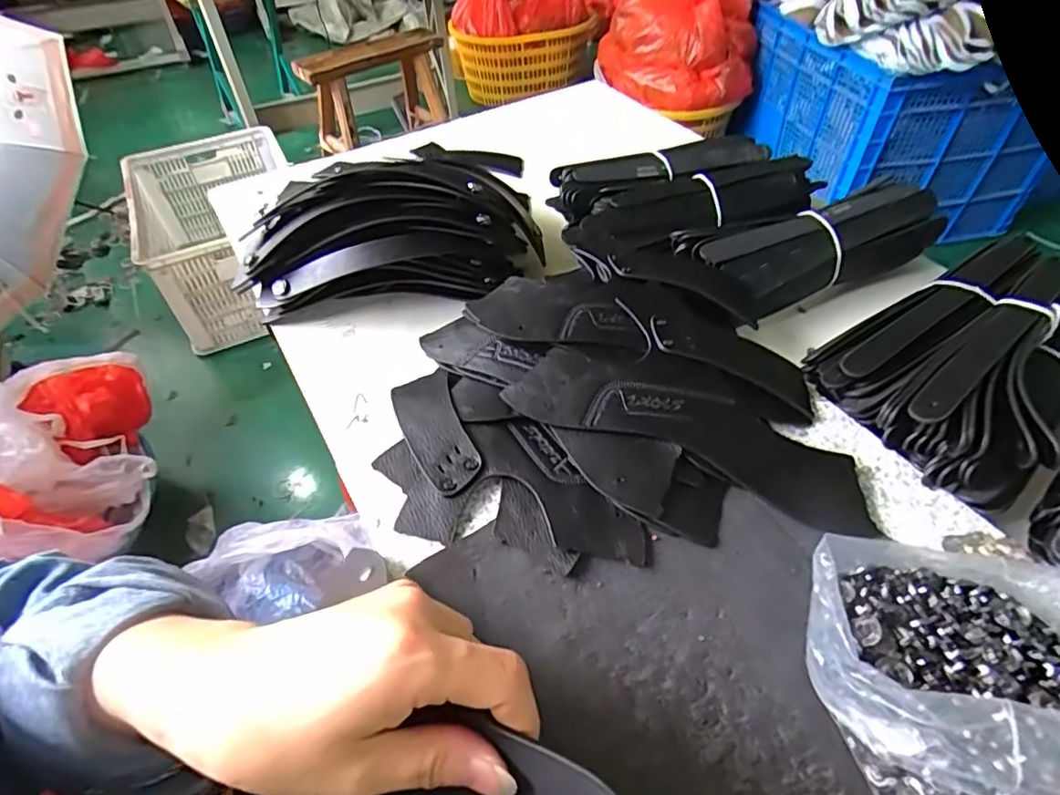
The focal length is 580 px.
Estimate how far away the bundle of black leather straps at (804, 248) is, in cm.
47.5
